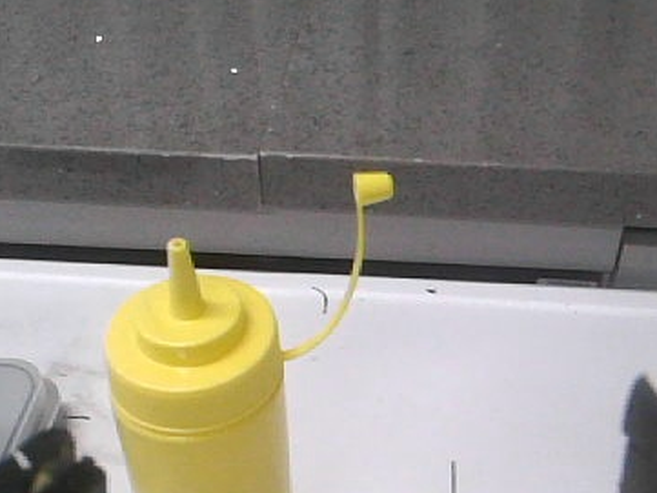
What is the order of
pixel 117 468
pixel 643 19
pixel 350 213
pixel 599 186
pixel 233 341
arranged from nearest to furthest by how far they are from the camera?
1. pixel 233 341
2. pixel 117 468
3. pixel 599 186
4. pixel 350 213
5. pixel 643 19

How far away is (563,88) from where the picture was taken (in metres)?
0.60

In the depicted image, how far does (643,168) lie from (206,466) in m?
0.33

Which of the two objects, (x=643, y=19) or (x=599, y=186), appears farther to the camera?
(x=643, y=19)

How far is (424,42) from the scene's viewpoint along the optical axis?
0.66m

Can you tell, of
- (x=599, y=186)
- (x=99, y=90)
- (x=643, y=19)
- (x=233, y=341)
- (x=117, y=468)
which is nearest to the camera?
(x=233, y=341)

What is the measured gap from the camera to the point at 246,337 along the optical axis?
1.009 feet

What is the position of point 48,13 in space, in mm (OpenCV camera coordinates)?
(-217, -181, 700)

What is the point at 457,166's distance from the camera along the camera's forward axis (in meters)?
0.53

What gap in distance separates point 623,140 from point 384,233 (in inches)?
6.16

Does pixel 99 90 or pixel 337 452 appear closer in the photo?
pixel 337 452

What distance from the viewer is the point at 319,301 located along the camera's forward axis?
1.880 ft

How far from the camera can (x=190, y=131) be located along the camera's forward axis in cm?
55.8

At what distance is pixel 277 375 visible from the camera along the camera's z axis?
31.6 cm

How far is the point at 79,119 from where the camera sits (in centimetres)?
57.2

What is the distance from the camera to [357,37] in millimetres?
663

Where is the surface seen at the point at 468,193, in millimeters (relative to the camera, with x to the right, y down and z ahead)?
(84, -32, 536)

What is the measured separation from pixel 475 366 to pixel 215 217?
19.0 centimetres

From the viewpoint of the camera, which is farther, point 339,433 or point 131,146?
point 131,146

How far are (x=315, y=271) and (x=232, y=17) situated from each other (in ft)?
0.74

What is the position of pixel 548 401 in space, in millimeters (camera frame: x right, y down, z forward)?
(124, 87, 503)

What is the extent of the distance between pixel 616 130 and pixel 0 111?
389 mm

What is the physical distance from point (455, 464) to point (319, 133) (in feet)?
0.71
